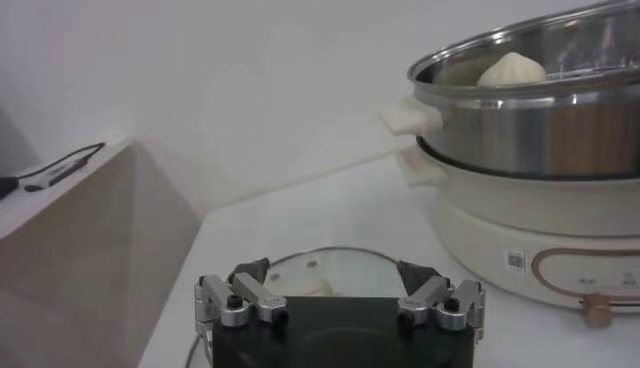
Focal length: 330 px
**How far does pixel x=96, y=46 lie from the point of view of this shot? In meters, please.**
0.582 meters

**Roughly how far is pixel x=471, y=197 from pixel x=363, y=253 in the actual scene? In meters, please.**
0.185 meters

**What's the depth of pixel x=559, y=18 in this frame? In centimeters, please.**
39.1 centimeters

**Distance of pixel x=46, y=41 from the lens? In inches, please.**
22.6 inches

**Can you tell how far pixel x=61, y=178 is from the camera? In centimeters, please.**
46.3 centimeters

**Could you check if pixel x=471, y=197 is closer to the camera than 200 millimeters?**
nope

